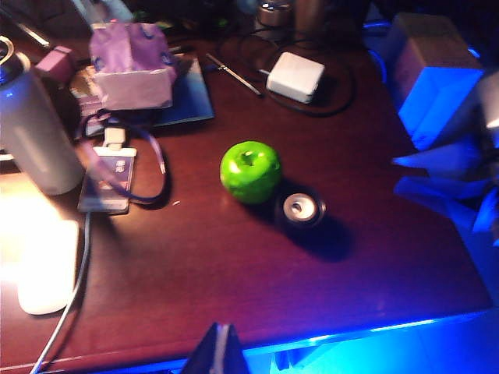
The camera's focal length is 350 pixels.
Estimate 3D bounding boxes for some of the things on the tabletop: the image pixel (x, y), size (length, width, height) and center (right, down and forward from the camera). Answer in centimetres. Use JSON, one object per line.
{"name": "green apple", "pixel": [250, 171], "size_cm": [7.4, 6.8, 7.0], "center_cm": [0.1, -1.0, 46.7]}

